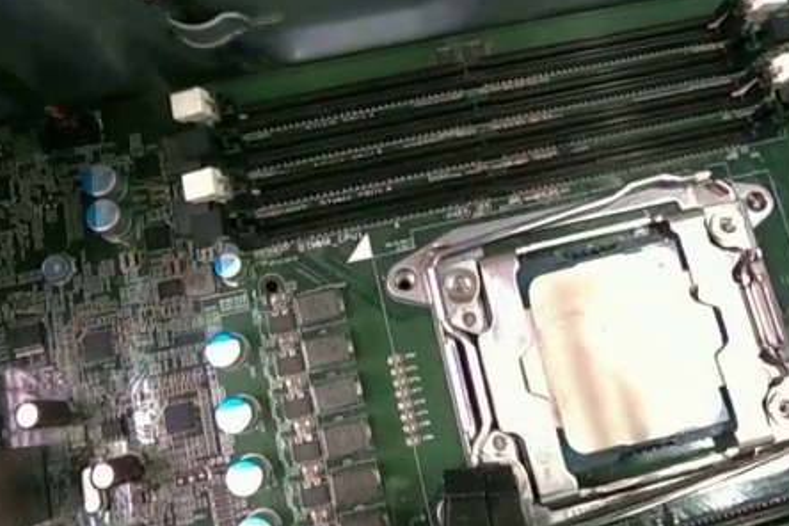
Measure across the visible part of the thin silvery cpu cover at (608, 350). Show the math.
True size ≈ 8.4 cm
Opposite edges: (453, 404), (774, 293)
Size in pixels = √((774 - 453)² + (404 - 293)²) = 340 px
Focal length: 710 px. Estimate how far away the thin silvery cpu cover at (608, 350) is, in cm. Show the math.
Depth = focal length × true size / size in pixels = 710 × 8.4 / 340 = 17.5 cm
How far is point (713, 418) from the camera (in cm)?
16.5
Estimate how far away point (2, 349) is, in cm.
16.6
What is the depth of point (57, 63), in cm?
16.1
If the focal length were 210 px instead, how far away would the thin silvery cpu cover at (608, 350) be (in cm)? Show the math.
Depth = focal length × true size / size in pixels = 210 × 8.4 / 340 = 5.2 cm
